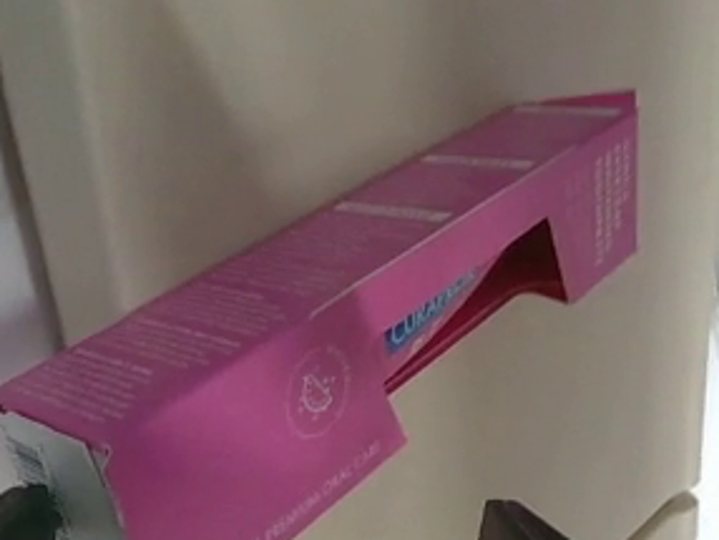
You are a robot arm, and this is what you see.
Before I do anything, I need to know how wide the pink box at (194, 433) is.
Around 4.6 cm across.
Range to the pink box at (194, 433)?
Around 14.4 cm.
